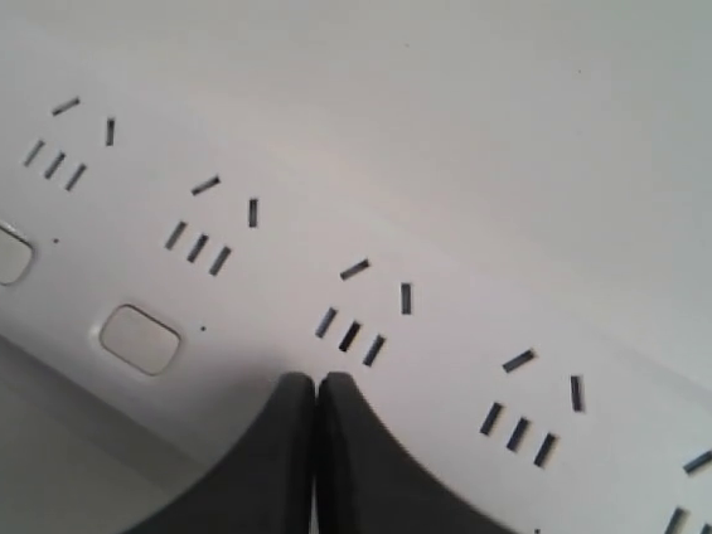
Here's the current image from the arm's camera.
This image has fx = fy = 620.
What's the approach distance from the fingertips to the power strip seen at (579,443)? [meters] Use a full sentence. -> Moving straight along its axis, the tool tip reaches the level of the power strip seen at (579,443) after 0.014 meters.
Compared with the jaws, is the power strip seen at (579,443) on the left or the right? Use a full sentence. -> For alignment with the power strip seen at (579,443), the direction of travel is right.
